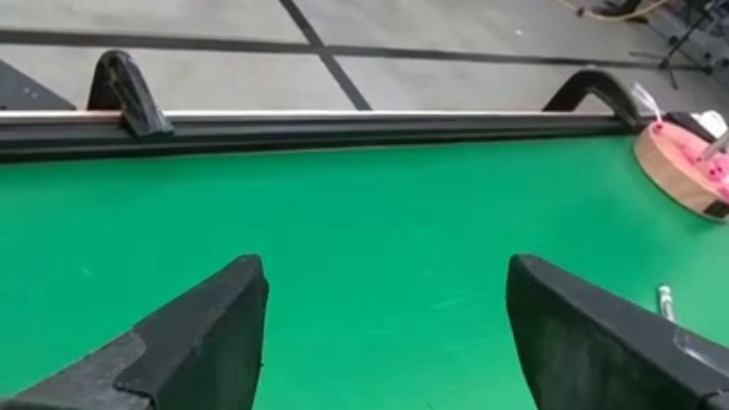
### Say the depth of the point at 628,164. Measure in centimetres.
60.7 cm.

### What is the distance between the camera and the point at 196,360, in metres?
Close to 0.069 m.

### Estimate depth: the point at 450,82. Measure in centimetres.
It's 156.6 cm away.

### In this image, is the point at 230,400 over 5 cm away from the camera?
Yes

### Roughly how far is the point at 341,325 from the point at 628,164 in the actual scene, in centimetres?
I get 43.0 cm.

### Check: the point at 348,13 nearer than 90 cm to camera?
No

